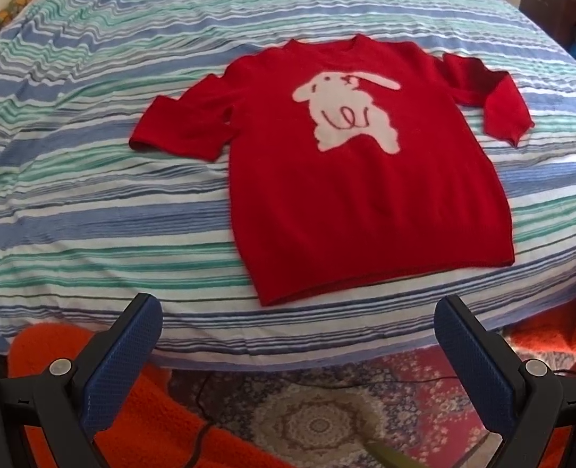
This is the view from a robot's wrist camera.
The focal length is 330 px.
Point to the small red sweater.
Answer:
(354, 192)
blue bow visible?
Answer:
no
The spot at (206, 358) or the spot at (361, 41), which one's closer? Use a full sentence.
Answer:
Of the spot at (206, 358) and the spot at (361, 41), the one nearer the lens is the spot at (206, 358).
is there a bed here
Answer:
yes
